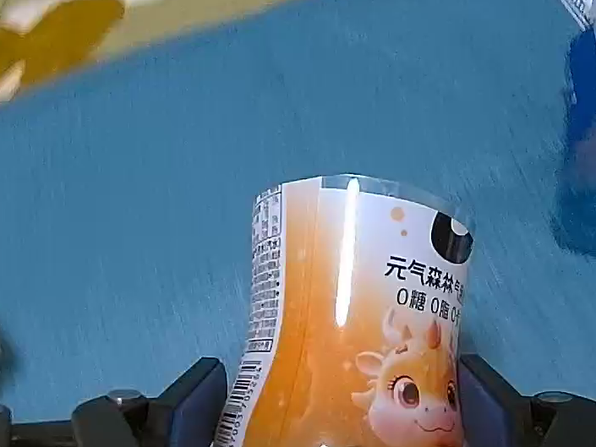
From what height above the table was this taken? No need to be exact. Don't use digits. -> Twenty-five centimetres
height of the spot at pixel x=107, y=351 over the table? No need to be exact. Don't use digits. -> Zero centimetres
